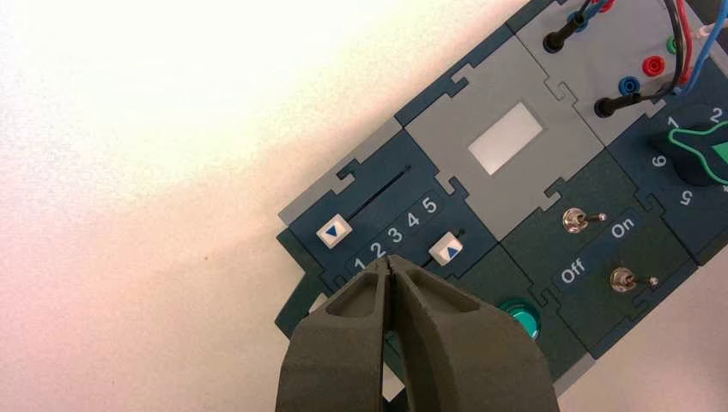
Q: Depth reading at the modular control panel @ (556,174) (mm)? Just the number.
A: 247
